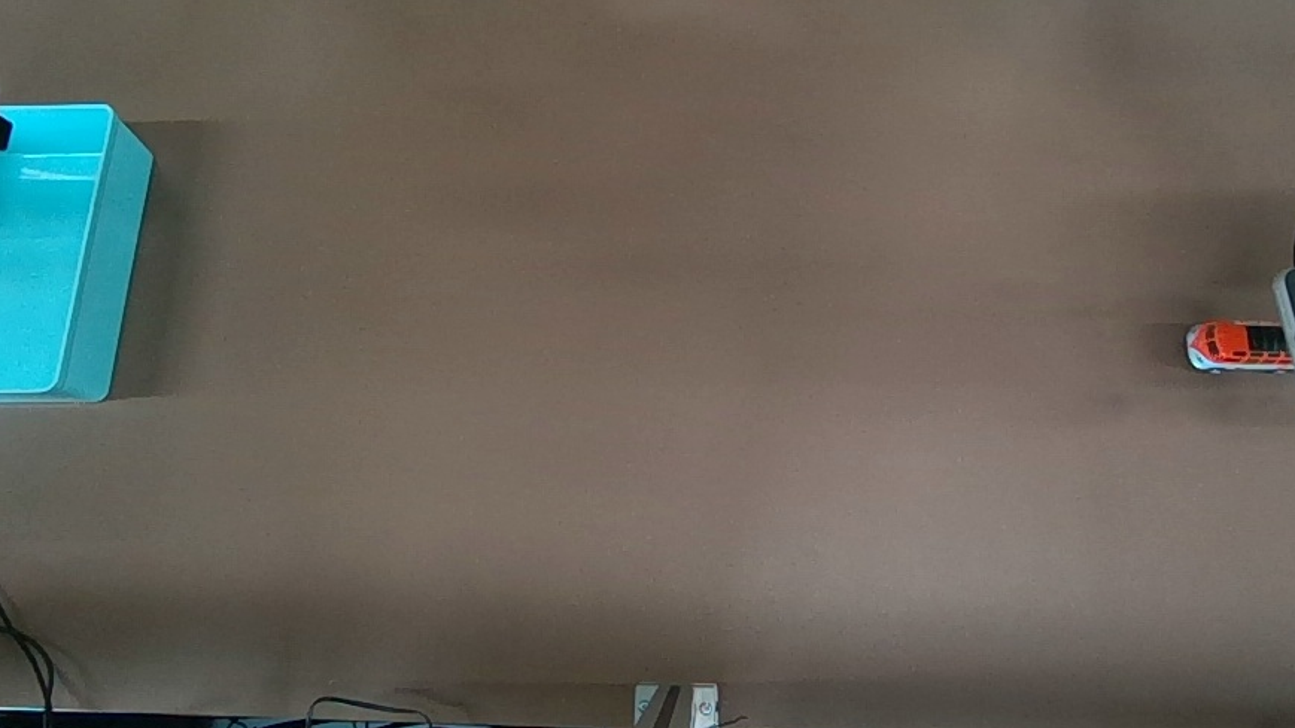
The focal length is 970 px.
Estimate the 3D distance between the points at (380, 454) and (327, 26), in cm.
54.3
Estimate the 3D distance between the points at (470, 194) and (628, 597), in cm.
48.7
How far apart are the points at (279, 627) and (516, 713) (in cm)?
25.7
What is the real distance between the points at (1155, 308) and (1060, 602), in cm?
34.5
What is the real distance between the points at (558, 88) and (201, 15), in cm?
46.0
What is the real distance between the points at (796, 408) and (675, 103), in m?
0.40
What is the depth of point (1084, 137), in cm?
115.9
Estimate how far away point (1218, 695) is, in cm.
96.5
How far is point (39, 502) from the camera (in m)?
1.03
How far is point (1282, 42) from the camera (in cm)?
119.9
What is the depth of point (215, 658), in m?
0.98
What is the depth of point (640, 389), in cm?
106.2
